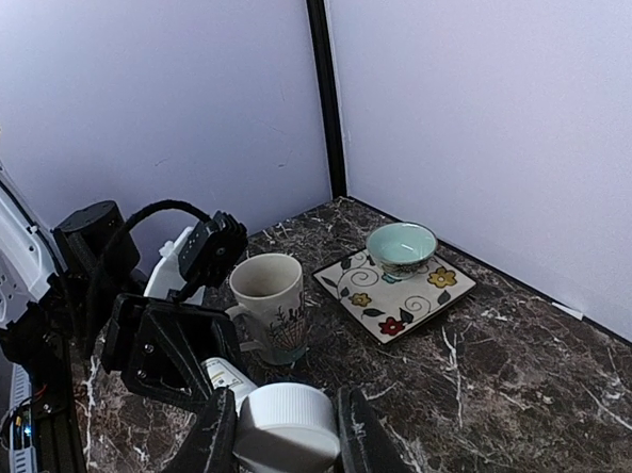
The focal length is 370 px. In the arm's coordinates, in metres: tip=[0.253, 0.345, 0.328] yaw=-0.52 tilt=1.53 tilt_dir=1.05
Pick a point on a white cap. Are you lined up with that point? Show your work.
White cap: pixel (287, 430)
Where the gripper would land if lowered straight down: (286, 403)
Gap right in the picture ≈ 0.002 m
Gap up in the picture ≈ -0.014 m
Picture right, in the arm's axes = (cos(yaw), sin(yaw)) = (cos(-0.52), sin(-0.52)) = (0.868, -0.497)
Picture up, in the arm's axes = (-sin(yaw), cos(yaw)) = (0.497, 0.868)
Move = gap right * picture right + gap up * picture up = 0.002 * (0.868, -0.497) + (-0.014) * (0.497, 0.868) = (-0.005, -0.013) m
Target = tip + move = (0.253, 0.345) + (-0.005, -0.013) = (0.248, 0.332) m
Length of the move = sqrt((-0.005)^2 + (-0.013)^2) = 0.014 m
Lined up (within 0.02 m)? 0.014 < 0.02, so yes
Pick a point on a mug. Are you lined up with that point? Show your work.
Mug: pixel (265, 283)
Where the gripper would land if lowered straight down: (286, 403)
Gap right in the picture ≈ -0.057 m
Gap up in the picture ≈ 0.337 m
Picture right, in the arm's axes = (cos(yaw), sin(yaw)) = (cos(-0.52), sin(-0.52)) = (0.868, -0.497)
Picture up, in the arm's axes = (-sin(yaw), cos(yaw)) = (0.497, 0.868)
Move = gap right * picture right + gap up * picture up = -0.057 * (0.868, -0.497) + 0.337 * (0.497, 0.868) = (0.118, 0.321) m
Target = tip + move = (0.253, 0.345) + (0.118, 0.321) = (0.371, 0.666) m
Length of the move = sqrt(0.118^2 + 0.321^2) = 0.342 m
Lined up (within 0.02 m)? 0.342 >= 0.02, so no
